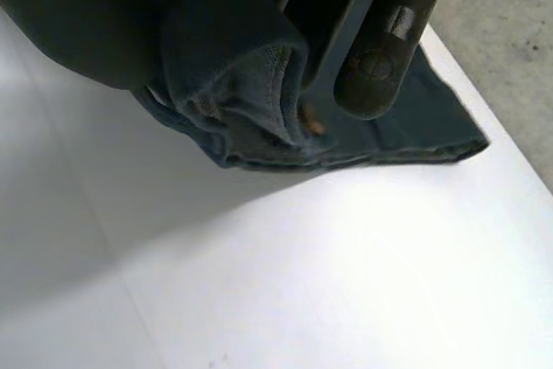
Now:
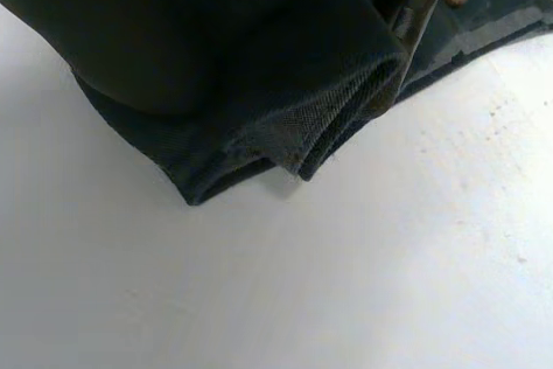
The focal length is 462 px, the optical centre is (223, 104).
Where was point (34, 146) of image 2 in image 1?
out of view
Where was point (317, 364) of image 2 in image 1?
out of view
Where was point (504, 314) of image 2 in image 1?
out of view
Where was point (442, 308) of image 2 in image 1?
out of view
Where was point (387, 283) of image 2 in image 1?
out of view
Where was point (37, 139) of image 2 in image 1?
out of view
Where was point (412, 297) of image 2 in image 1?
out of view
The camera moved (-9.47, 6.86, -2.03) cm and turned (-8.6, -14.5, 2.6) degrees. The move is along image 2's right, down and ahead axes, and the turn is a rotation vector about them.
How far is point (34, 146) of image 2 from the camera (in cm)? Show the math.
Match in image 1: out of view, so can't triangulate
Estimated depth ≈ 12.4 cm
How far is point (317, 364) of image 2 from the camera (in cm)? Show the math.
Match in image 1: out of view, so can't triangulate
Estimated depth ≈ 12.5 cm
